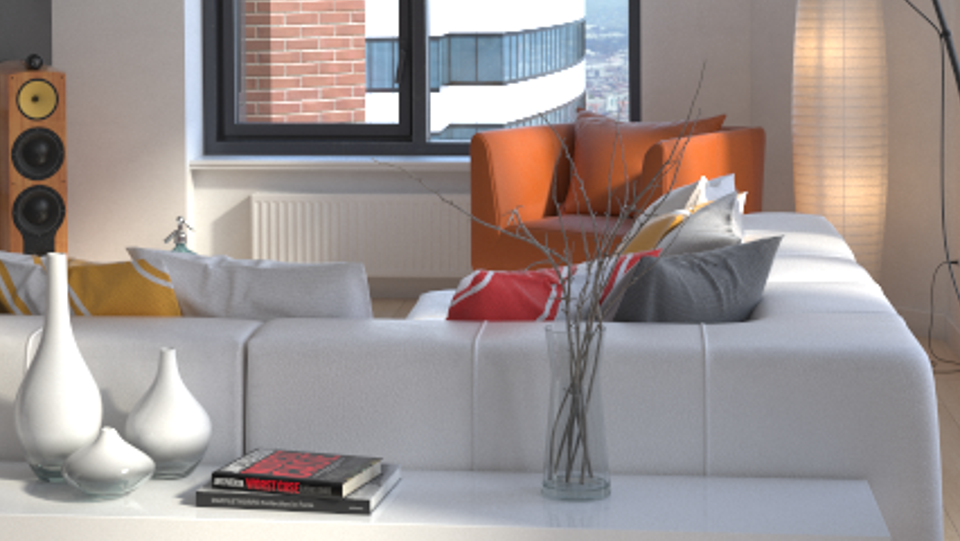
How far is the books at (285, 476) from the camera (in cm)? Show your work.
Endpoints: (220, 468), (378, 479)
Physical size ≈ 27.0 cm
Size in the image = √((378 − 220)² + (479 − 468)²) = 158 px
Focal length ≈ 2000 px
Distance = focal length × physical size / size in the image = 2000 × 27.0 / 158 = 341.8 cm
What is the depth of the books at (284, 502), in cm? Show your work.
Endpoints: (194, 502), (399, 481)
Physical size ≈ 35.4 cm
Size in the image = √((399 − 194)² + (502 − 481)²) = 206 px
Distance = focal length × physical size / size in the image = 2000 × 35.4 / 206 = 343.7 cm
